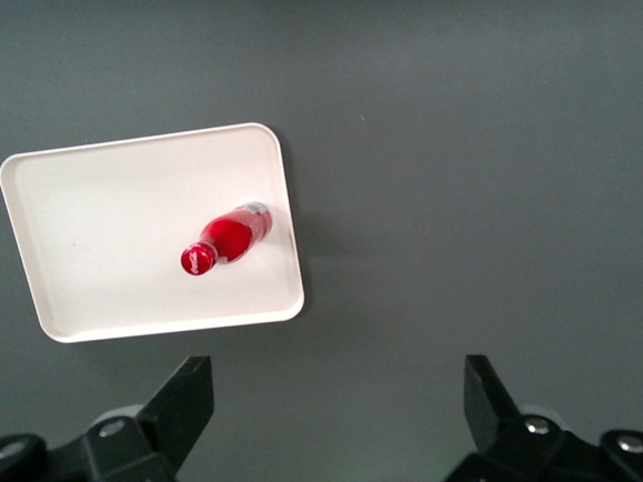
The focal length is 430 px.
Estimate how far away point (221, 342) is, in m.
0.60
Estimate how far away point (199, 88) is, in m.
0.54
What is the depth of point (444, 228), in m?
0.57
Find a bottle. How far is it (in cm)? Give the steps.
Pixel: (230, 234)
Opposite edges: (215, 218), (236, 259)
Span in pixels = √((236 − 215)² + (259 − 218)²) = 46 px
Physical span ≈ 5.1 cm
Distance from the camera = focal length × physical span ÷ span in pixels = 430 × 5.1 ÷ 46 = 47.7 cm
